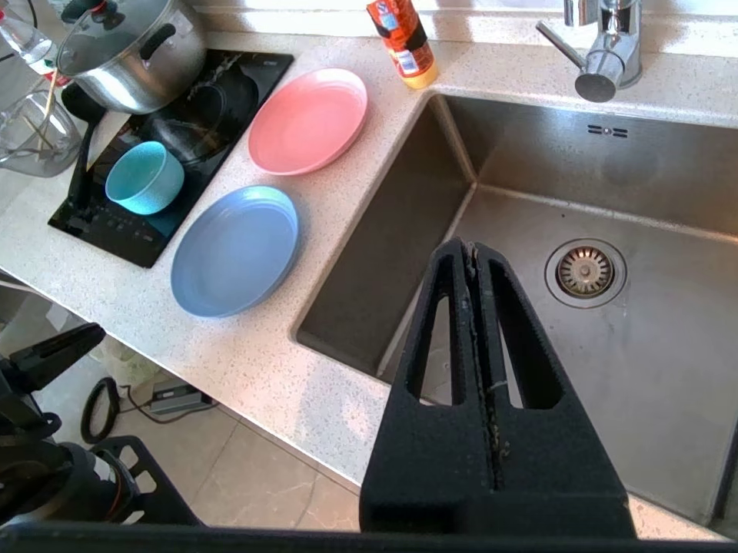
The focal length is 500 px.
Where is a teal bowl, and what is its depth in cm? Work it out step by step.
Pixel: (144, 181)
Edges: (121, 205), (171, 154)
Span in the image = sqrt((171 - 121)^2 + (205 - 154)^2) = 71 px
Actual span: about 10.5 cm
Depth = focal length * actual span / span in the image = 500 * 10.5 / 71 = 73.9 cm
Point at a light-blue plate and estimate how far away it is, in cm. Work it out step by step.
Pixel: (233, 259)
Edges: (185, 310), (288, 197)
Span in the image = sqrt((288 - 185)^2 + (310 - 197)^2) = 153 px
Actual span: about 19.8 cm
Depth = focal length * actual span / span in the image = 500 * 19.8 / 153 = 64.7 cm
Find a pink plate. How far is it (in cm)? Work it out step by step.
Pixel: (308, 124)
Edges: (253, 160), (364, 86)
Span in the image = sqrt((364 - 253)^2 + (160 - 86)^2) = 133 px
Actual span: about 19.8 cm
Depth = focal length * actual span / span in the image = 500 * 19.8 / 133 = 74.4 cm
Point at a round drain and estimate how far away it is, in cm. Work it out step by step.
Pixel: (585, 267)
Edges: (546, 273), (626, 273)
Span in the image = 626 - 546 = 80 px
Actual span: about 11.0 cm
Depth = focal length * actual span / span in the image = 500 * 11.0 / 80 = 68.8 cm
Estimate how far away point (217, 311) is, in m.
0.634
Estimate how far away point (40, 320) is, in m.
2.188
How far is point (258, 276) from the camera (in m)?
0.647
